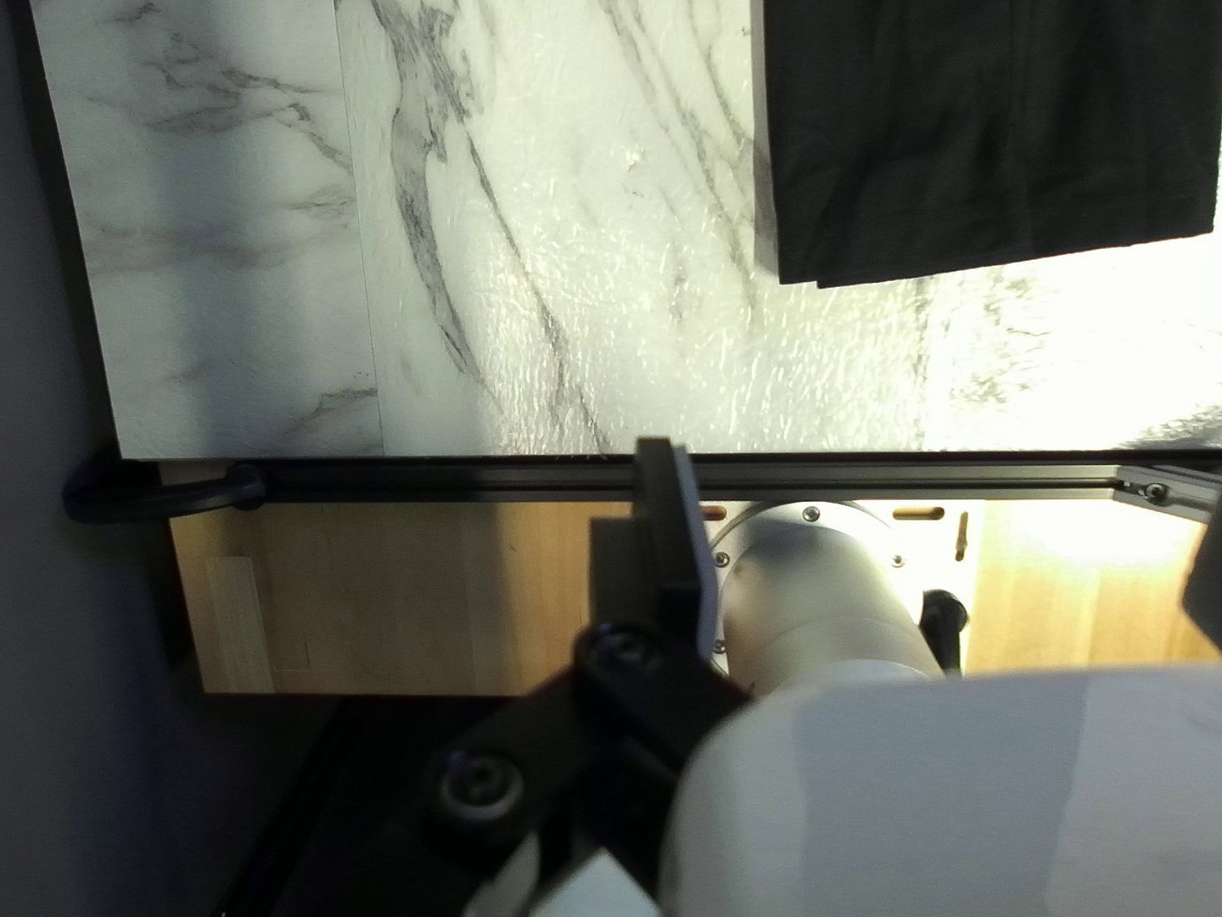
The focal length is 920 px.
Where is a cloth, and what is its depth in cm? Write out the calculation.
Position in the image: (997, 126)
Opposite edges: (770, 143), (1219, 143)
Apparent span = 1219 - 770 = 449 px
Physical span ≈ 20.2 cm
Distance from the camera = focal length * physical span / apparent span = 920 * 20.2 / 449 = 41.4 cm
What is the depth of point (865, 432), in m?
0.493
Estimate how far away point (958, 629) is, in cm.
52.3
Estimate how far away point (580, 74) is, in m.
0.446
